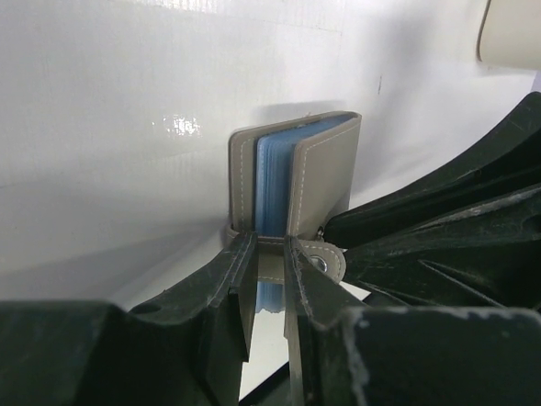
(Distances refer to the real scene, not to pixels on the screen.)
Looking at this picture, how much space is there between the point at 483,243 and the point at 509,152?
0.050 meters

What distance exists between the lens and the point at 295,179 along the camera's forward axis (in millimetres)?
143

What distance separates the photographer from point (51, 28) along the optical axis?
0.091m

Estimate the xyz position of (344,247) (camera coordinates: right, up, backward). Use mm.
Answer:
(37, -22, -178)

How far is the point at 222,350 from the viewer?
0.256 feet

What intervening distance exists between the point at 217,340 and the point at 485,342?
5.2 cm

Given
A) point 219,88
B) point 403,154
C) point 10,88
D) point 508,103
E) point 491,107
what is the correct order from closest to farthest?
point 10,88, point 219,88, point 403,154, point 491,107, point 508,103

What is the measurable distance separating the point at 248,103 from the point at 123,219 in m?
0.066

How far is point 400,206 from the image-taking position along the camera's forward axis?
165 mm

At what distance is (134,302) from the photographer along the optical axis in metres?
0.141

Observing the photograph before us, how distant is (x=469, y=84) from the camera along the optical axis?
1.101 feet

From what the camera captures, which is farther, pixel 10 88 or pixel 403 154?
pixel 403 154

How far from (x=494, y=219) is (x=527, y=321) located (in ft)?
0.413

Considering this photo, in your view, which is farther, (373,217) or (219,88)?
(373,217)

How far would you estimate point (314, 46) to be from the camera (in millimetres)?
163

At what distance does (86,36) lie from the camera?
9.7 centimetres

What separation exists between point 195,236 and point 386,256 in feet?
0.263

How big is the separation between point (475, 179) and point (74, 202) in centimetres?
16.2

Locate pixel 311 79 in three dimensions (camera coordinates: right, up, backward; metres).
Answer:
(0.020, 0.059, -0.170)

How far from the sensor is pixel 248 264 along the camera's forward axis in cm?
12.0

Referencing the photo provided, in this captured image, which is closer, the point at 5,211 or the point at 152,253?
the point at 5,211

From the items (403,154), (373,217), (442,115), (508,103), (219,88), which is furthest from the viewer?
(508,103)

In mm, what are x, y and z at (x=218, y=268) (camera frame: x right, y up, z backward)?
(-15, -19, -103)
